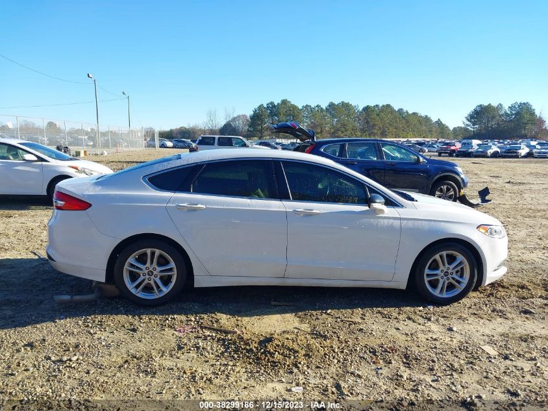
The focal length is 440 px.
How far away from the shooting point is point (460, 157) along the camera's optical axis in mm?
47608

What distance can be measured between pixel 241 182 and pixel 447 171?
7933 millimetres

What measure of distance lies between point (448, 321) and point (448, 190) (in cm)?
742

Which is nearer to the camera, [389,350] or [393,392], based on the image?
[393,392]

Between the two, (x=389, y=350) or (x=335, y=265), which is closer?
(x=389, y=350)

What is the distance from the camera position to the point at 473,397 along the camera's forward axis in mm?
3140

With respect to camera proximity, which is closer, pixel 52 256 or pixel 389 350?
pixel 389 350

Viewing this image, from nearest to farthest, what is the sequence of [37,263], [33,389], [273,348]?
[33,389]
[273,348]
[37,263]

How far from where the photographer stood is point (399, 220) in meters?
4.61

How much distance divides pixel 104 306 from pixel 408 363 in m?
3.01

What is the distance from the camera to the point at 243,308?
4.61m

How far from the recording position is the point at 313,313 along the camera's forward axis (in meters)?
4.50

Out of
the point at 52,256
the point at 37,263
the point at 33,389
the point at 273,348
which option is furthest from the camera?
the point at 37,263

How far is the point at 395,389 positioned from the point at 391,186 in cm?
799

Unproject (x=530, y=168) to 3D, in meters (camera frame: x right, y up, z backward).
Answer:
(16.35, 2.36, -28.14)

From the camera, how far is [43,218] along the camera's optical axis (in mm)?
8747

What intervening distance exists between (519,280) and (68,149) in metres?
26.6

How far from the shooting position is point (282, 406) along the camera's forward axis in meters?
2.98

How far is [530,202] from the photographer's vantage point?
41.1ft

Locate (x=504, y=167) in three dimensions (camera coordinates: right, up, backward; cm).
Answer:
(1507, 251, -2895)

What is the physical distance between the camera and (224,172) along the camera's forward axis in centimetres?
468

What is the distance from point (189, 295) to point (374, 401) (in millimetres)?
2498

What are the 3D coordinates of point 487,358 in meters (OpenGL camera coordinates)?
(1.78, -1.28, -3.69)
